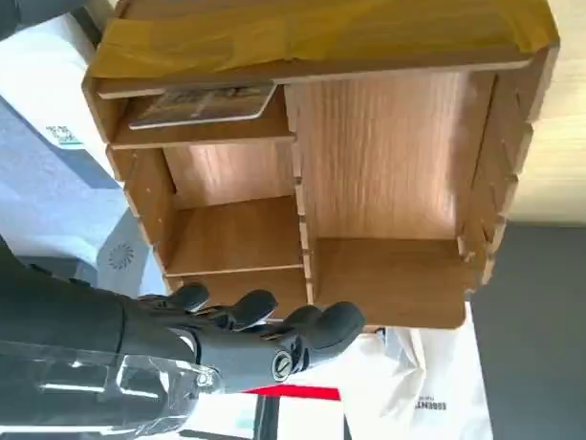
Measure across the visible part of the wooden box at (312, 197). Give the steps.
Physical size ≈ 20.5 cm
Opposite edges: (133, 211), (516, 183)
Size in pixels = √((516 − 133)² + (211 − 183)²) = 384 px
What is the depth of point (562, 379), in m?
0.31
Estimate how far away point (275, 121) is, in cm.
20.4
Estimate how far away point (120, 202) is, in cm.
221.0
